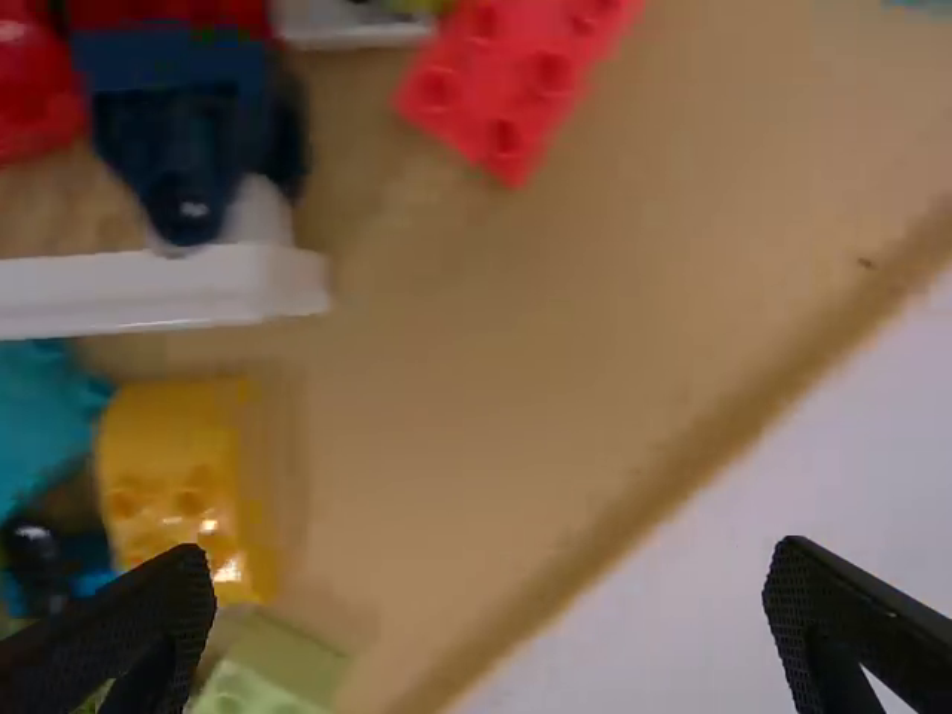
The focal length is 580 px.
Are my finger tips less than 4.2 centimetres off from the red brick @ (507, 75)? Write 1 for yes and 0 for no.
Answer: 0
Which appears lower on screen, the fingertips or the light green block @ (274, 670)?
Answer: the light green block @ (274, 670)
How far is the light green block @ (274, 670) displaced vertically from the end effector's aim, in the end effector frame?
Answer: down: 7.3 centimetres
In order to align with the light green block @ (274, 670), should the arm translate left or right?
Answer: left
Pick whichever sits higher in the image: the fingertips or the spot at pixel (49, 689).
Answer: the fingertips
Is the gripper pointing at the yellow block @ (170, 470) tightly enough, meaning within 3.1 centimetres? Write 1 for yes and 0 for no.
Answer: 0
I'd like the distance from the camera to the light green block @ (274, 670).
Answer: 15.8 centimetres
